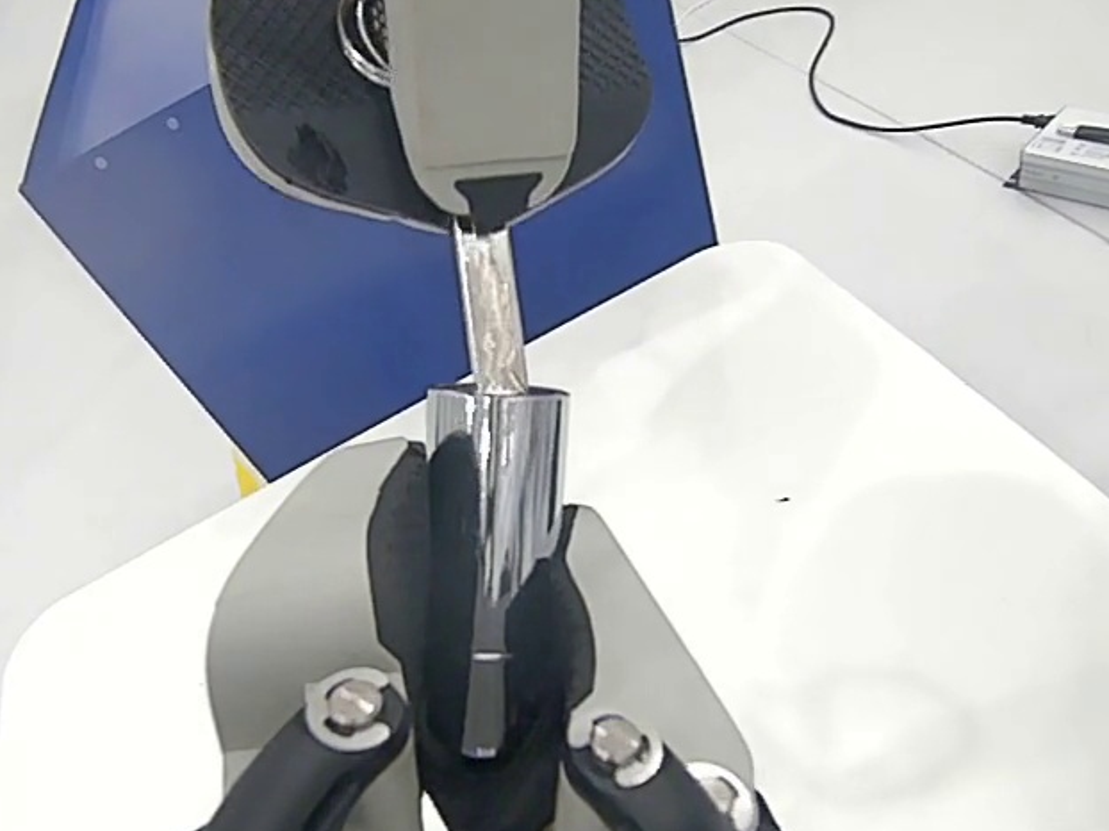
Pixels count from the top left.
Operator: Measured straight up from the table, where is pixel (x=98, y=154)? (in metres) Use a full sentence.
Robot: Relative to the table, the height of pixel (x=98, y=154) is 0.215 m.
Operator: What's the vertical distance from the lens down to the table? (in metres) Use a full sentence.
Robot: The lens's height over the table is 0.361 m.
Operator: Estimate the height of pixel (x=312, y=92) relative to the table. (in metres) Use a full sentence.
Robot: Measured up from the table, pixel (x=312, y=92) is at 0.324 m.
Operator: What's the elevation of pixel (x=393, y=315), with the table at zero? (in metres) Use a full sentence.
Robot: Measured up from the table, pixel (x=393, y=315) is at 0.034 m.
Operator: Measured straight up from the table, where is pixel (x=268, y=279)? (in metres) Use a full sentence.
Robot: Measured up from the table, pixel (x=268, y=279) is at 0.100 m.
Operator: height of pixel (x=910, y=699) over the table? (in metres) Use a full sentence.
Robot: Pixel (x=910, y=699) is 0.000 m above the table.
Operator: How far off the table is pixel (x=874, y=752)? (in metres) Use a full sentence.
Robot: Pixel (x=874, y=752) is 0.000 m above the table.
